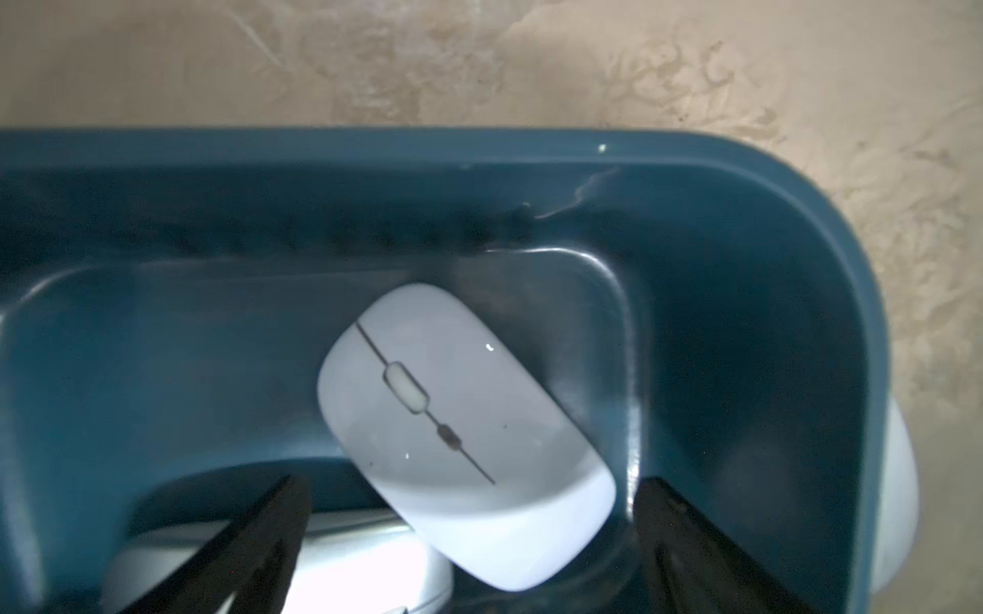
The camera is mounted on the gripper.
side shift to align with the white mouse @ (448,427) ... Left by 0.8 cm.
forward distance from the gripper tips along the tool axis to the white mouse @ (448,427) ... 1.3 cm.
